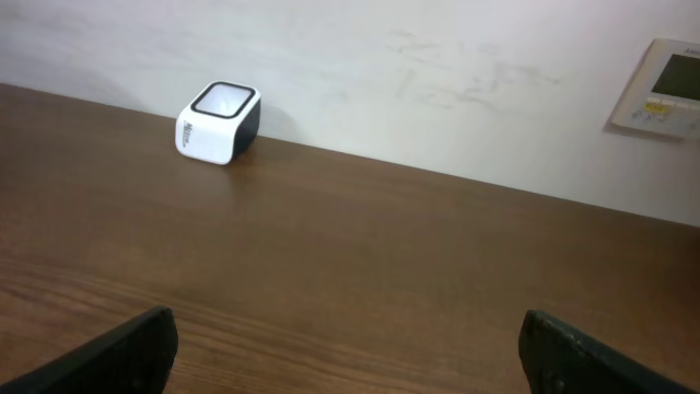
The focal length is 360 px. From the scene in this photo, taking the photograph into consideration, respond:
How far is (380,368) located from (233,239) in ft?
0.656

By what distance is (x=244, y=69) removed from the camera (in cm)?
58.6

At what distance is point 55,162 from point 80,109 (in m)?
0.207

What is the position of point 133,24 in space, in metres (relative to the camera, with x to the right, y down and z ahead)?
(-0.350, -0.281, 0.578)

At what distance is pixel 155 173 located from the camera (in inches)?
18.42

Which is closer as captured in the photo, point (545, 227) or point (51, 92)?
point (545, 227)

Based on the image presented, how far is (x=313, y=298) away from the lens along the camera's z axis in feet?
1.066

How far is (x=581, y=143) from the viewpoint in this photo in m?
0.560

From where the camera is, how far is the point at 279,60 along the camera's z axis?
22.52 inches

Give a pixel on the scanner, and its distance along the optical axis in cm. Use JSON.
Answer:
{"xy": [219, 122], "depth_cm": 49.7}

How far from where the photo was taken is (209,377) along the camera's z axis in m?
0.246

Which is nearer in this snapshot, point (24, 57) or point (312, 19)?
point (312, 19)

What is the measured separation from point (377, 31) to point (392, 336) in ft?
1.420

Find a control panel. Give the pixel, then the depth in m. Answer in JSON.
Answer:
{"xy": [662, 89], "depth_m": 0.492}

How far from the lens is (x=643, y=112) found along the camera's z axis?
51.1 cm

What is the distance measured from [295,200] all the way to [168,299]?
0.667ft

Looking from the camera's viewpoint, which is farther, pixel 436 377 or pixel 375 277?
pixel 375 277

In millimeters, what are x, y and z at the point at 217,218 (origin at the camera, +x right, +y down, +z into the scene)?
(-149, 26, 406)

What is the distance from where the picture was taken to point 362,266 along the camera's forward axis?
14.74 inches
